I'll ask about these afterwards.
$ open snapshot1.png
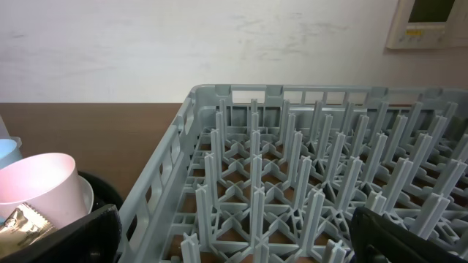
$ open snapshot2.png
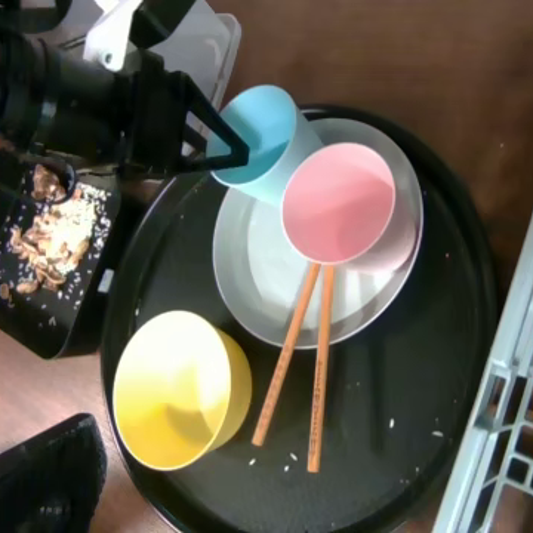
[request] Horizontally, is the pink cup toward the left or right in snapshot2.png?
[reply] right
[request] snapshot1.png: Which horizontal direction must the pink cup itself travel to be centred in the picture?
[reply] right
